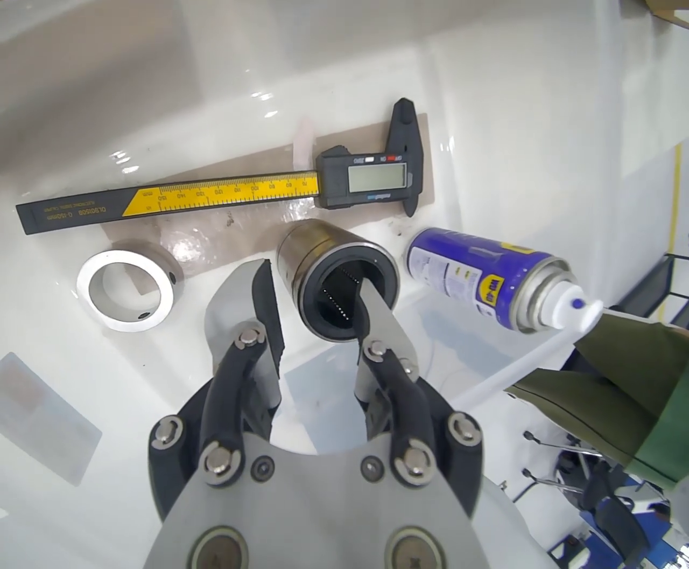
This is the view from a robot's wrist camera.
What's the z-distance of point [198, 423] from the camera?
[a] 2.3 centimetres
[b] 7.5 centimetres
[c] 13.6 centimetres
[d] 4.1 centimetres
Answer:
b
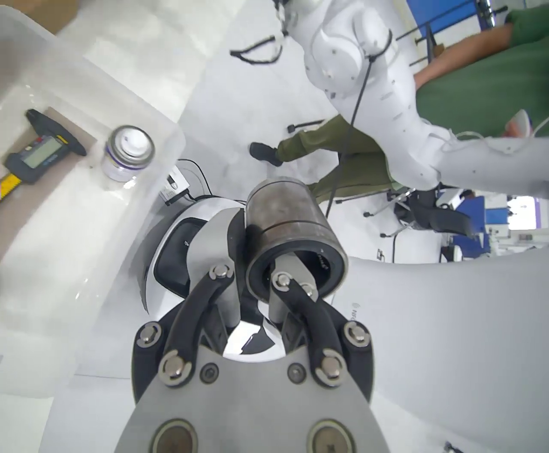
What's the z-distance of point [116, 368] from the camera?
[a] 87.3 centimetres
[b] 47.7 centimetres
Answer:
a
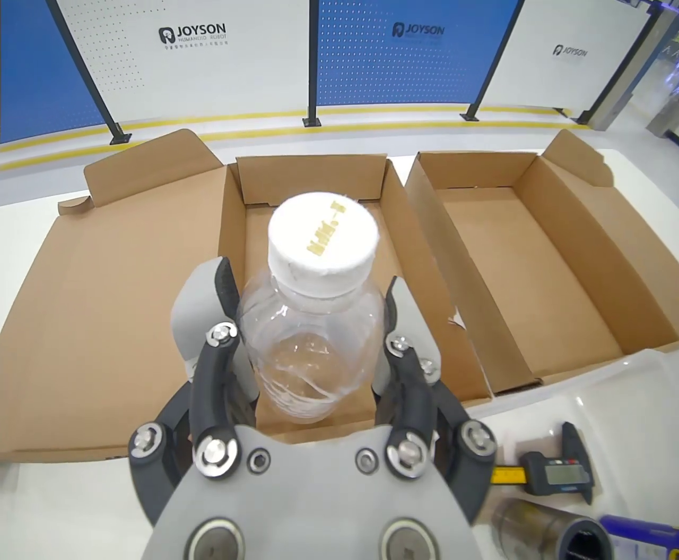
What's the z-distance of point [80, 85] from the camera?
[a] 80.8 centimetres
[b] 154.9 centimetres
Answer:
b
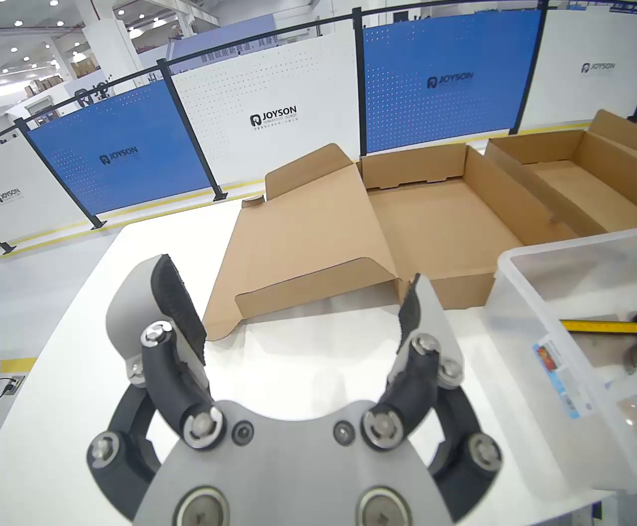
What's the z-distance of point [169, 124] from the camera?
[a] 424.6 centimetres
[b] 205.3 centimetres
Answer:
b
